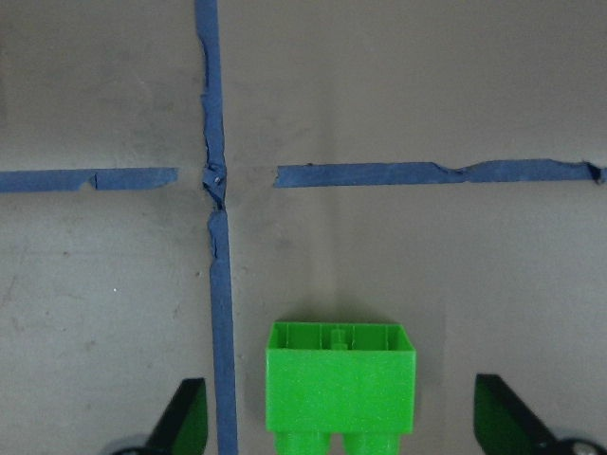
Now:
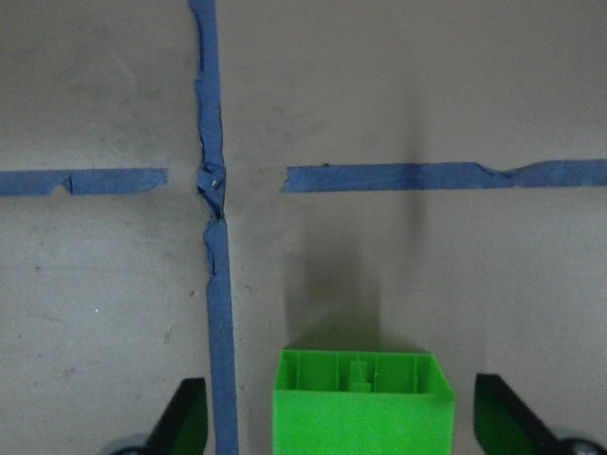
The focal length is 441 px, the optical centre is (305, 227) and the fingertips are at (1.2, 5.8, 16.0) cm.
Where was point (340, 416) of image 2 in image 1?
[321, 370]
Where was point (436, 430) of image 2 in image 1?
[401, 382]
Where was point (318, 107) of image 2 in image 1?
[303, 117]
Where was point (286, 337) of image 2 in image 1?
[277, 312]
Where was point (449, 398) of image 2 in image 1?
[410, 354]
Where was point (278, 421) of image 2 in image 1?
[270, 377]
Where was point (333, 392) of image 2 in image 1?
[316, 350]
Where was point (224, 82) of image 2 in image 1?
[225, 97]
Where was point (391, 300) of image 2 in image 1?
[365, 278]
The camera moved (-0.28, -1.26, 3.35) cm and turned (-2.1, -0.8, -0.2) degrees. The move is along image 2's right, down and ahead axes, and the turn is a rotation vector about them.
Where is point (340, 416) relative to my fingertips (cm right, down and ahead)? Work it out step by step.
Same point in image 1: (321, 370)
Lens distortion: small
Corrected for the turn = (321, 370) rotated by (2.1, 0.8, 0.2) degrees = (326, 352)
Disparity in y = 352 - 416 = -64 px
Pixels from centre = 352 - 227 = 125 px
Depth = (focal length × move down - pixels from centre × move ahead) / disparity = (441 × (-1.26) - 125 × 3.35) / (-64) = (-555.66 - 418.75) / (-64) = -974.41 / (-64) = 15.2 cm
Right of the camera = (x - centre x) × depth / focal length = (340 - 305) × 15.2 / 441 = 1.2 cm
Down from the camera = (y - centre y) × depth / focal length = (416 - 227) × 15.2 / 441 = 6.5 cm
Offset = (right, down, depth) - fingertips = (1.2, 6.5, 15.2) - (1.2, 5.8, 16.0) = (0.0, 0.7, -0.8) cm
Between the fingers? yes
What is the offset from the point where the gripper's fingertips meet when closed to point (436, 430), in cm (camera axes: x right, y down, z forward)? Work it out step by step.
Same point in image 1: (401, 382)
Lens distortion: small
Corrected for the turn = (401, 382) rotated by (2.1, 0.8, 0.2) degrees = (406, 365)
Disparity in y = 365 - 430 = -65 px
Pixels from centre = 365 - 227 = 138 px
Depth = (focal length × move down - pixels from centre × move ahead) / disparity = (441 × (-1.26) - 138 × 3.35) / (-65) = (-555.66 - 462.3) / (-65) = -1017.96 / (-65) = 15.7 cm
Right of the camera = (x - centre x) × depth / focal length = (436 - 305) × 15.7 / 441 = 4.7 cm
Down from the camera = (y - centre y) × depth / focal length = (430 - 227) × 15.7 / 441 = 7.2 cm
Offset = (right, down, depth) - fingertips = (4.7, 7.2, 15.7) - (1.2, 5.8, 16.0) = (3.5, 1.4, -0.3) cm
Between the fingers? maybe
